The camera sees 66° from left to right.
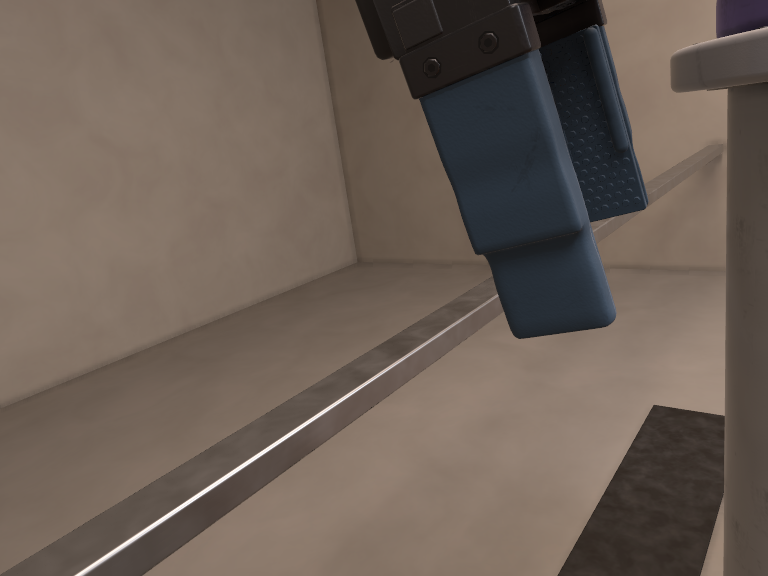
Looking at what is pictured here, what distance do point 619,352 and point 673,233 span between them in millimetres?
1222

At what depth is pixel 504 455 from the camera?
1.72m

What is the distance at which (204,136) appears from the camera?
11.358 feet

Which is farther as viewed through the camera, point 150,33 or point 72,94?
point 150,33

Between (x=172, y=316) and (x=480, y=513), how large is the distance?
2.40 m

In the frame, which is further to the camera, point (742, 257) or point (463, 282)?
point (463, 282)

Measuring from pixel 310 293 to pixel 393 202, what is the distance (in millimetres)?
932

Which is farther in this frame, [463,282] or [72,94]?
[463,282]

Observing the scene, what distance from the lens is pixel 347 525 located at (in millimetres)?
1518

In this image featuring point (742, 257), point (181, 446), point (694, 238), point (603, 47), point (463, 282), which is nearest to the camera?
point (603, 47)

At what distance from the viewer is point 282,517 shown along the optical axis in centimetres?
159.0

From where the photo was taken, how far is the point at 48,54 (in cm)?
276.5

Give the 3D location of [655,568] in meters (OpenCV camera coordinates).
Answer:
(0.569, 0.587, 1.226)

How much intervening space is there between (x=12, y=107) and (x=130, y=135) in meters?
0.56

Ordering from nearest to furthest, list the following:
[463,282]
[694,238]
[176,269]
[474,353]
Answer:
[474,353] → [694,238] → [176,269] → [463,282]

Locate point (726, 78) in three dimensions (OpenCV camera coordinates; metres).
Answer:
(0.141, -0.086, 0.241)

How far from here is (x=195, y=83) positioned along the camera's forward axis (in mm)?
3398

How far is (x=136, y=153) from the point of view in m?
3.13

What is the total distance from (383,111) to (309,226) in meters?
0.95

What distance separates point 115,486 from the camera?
1871mm

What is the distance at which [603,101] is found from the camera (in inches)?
8.96

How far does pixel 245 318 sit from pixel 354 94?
1800mm

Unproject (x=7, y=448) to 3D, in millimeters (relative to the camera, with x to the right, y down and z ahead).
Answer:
(-1451, 618, 2256)
